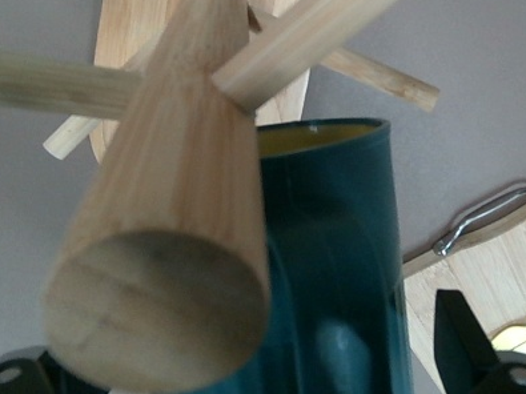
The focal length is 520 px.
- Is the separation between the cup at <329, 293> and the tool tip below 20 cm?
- yes
